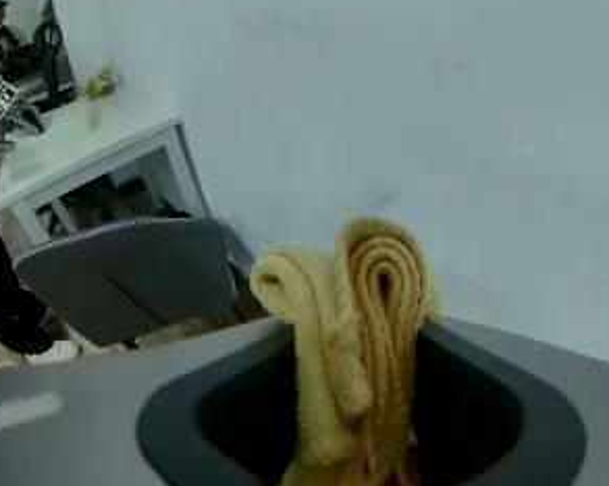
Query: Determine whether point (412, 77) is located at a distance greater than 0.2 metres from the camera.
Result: Yes.
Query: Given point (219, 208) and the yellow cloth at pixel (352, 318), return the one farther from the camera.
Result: Point (219, 208).
